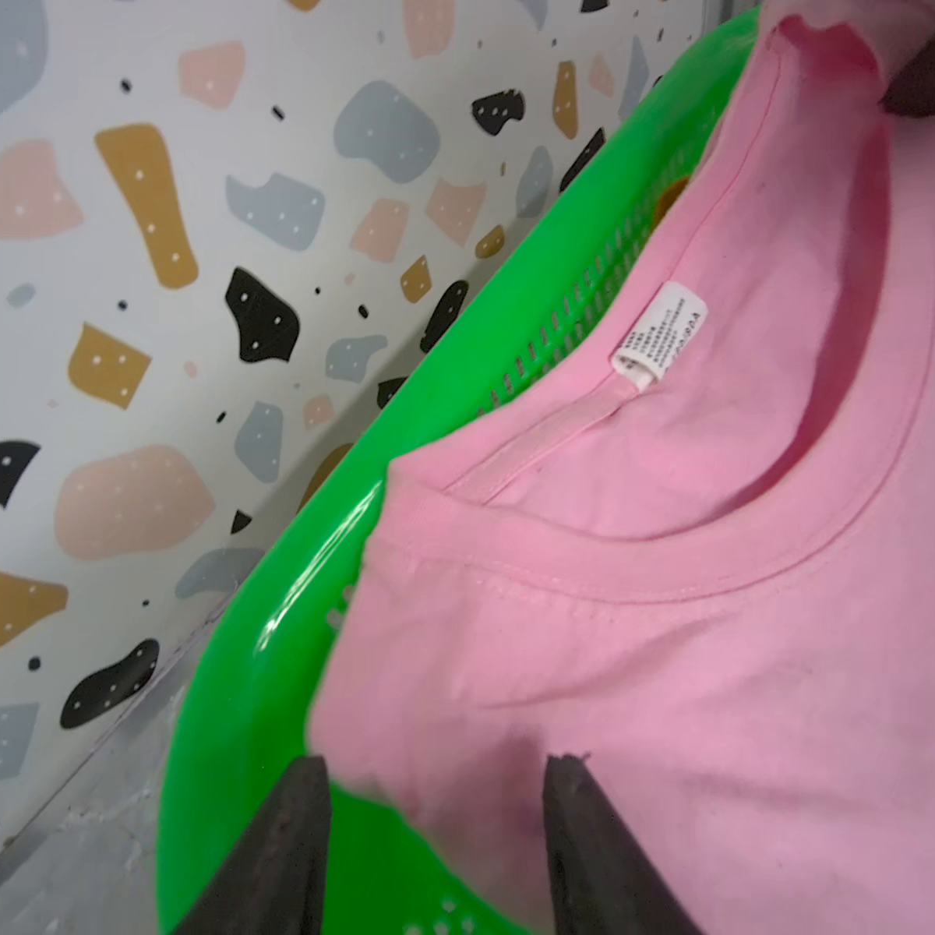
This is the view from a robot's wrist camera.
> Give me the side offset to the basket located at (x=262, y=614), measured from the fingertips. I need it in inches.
In the left-right direction, the basket located at (x=262, y=614) is displaced from the claw by 1.8 in to the left.
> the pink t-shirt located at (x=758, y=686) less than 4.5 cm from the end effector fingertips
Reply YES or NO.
NO
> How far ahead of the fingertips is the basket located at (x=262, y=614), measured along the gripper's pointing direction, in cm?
The forward distance from the fingertips along the gripper's axis to the basket located at (x=262, y=614) is 3.9 cm.
